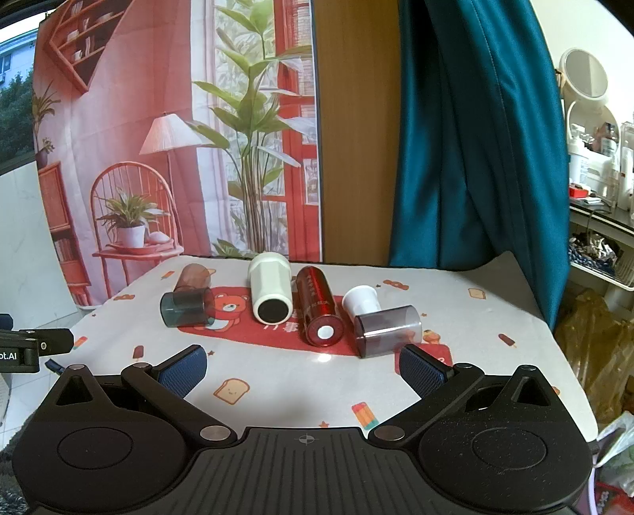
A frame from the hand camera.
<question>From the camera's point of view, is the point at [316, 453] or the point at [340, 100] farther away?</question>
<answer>The point at [340, 100]</answer>
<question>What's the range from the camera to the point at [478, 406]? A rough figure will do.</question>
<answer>Approx. 8 cm</answer>
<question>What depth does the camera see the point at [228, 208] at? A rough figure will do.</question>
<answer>Approx. 94 cm</answer>
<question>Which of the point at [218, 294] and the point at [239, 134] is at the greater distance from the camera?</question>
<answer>The point at [239, 134]</answer>
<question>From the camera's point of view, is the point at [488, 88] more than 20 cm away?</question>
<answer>Yes</answer>
